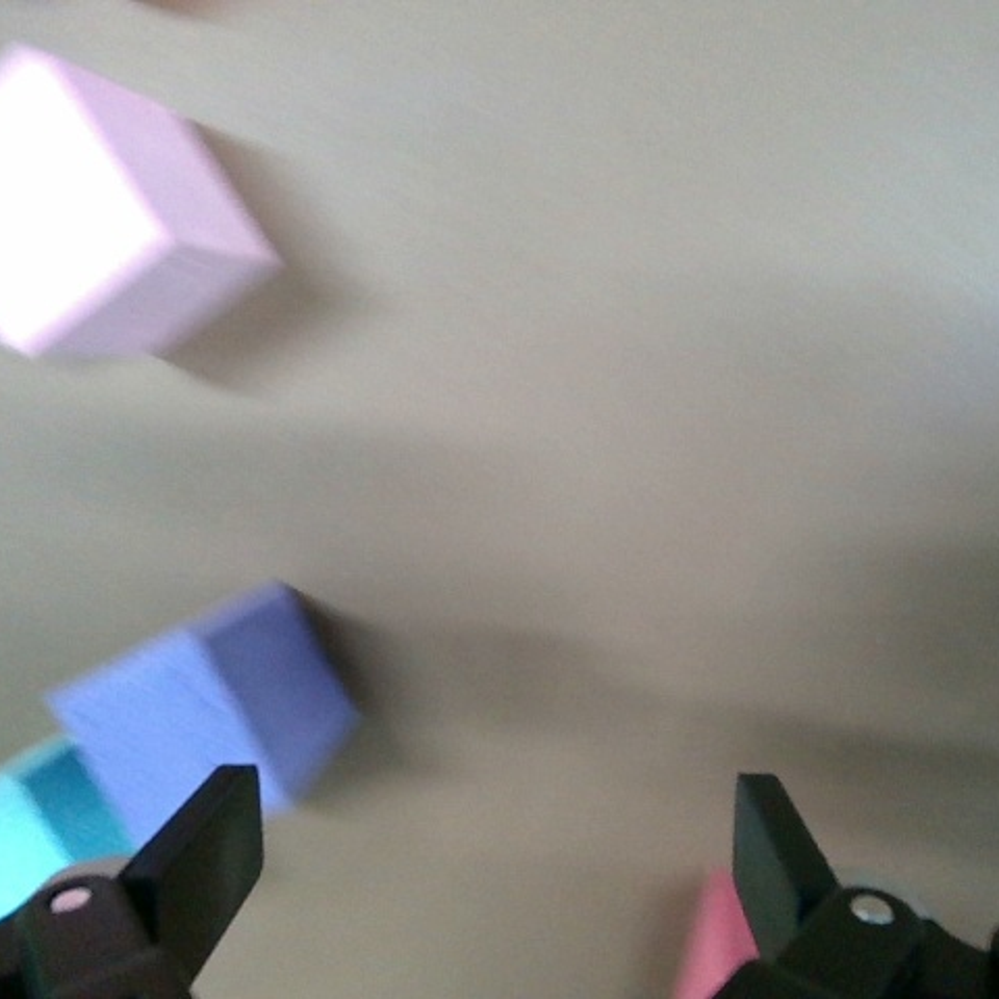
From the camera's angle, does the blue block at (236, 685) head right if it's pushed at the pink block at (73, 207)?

No

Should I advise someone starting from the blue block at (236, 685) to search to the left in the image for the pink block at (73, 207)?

Yes

